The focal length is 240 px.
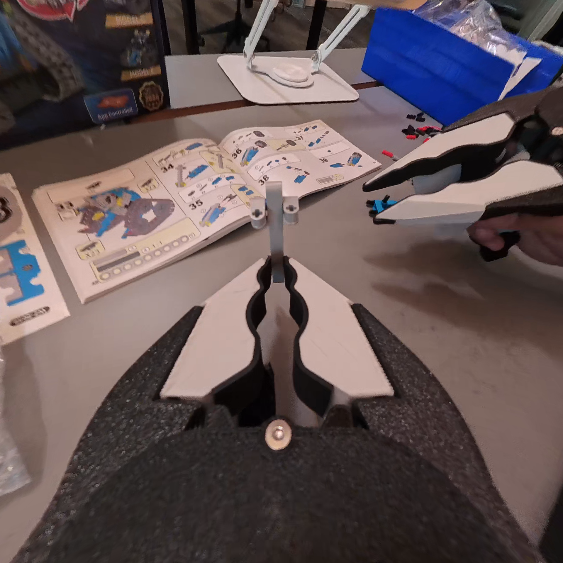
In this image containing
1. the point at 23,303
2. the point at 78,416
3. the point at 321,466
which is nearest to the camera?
the point at 321,466

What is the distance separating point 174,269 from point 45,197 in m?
0.134

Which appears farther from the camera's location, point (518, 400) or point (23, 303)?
point (518, 400)

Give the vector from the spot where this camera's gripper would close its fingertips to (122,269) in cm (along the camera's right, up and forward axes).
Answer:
(-12.6, -0.5, 3.5)

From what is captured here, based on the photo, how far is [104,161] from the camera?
0.807 ft

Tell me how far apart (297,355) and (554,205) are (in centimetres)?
17.6

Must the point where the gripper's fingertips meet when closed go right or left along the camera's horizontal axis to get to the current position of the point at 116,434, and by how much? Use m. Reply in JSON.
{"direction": "left", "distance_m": 0.038}

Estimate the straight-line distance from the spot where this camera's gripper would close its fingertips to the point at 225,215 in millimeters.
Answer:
93

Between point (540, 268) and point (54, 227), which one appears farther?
point (540, 268)

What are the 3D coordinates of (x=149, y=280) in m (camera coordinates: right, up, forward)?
(-0.106, 0.001, 0.190)

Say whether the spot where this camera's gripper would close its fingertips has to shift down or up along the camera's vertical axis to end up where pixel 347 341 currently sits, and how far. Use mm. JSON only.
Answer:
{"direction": "down", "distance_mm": 35}

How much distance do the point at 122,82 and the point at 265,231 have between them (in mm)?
231

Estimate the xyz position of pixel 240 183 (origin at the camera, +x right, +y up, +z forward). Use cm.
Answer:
(-4.2, 10.2, 24.6)

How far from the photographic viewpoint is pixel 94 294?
0.174 metres

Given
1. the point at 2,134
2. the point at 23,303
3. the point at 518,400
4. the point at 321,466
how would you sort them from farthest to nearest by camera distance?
the point at 2,134 > the point at 518,400 > the point at 23,303 > the point at 321,466

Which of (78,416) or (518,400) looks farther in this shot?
(518,400)

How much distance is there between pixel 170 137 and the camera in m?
0.285

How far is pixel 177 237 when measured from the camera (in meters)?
0.206

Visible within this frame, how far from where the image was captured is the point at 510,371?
0.200 meters

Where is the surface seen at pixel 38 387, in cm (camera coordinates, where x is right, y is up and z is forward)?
(-14.7, -6.4, 14.3)

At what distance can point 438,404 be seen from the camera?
0.061 m

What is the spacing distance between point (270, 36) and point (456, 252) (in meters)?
3.317

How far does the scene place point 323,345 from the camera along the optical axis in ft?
0.254

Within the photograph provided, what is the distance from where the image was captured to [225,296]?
10.0 cm

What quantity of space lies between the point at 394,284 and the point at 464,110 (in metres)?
0.392

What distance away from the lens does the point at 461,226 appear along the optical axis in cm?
18.4

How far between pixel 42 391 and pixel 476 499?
207 millimetres
